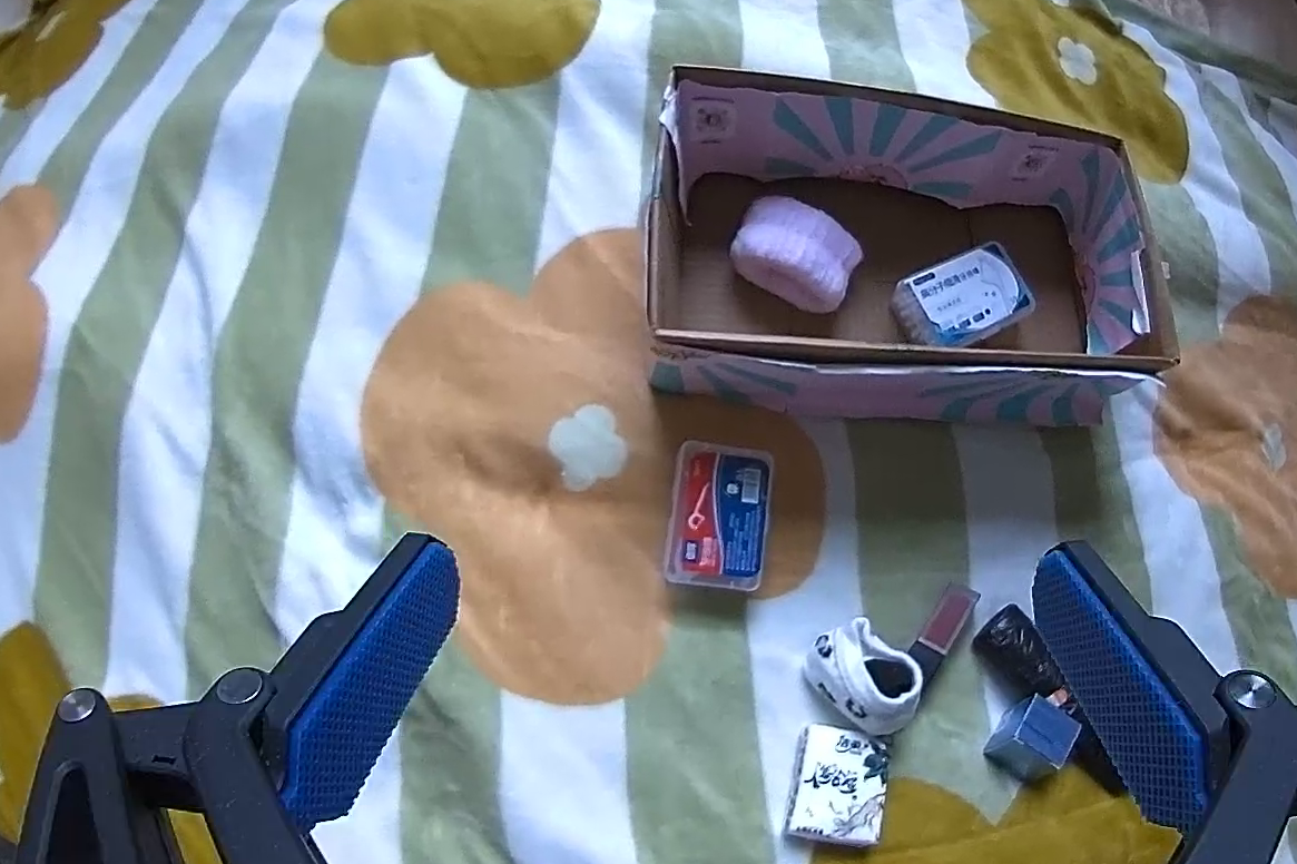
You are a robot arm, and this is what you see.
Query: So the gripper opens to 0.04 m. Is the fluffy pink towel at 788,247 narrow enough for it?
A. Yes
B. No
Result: B
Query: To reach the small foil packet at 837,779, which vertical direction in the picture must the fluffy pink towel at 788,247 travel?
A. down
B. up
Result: A
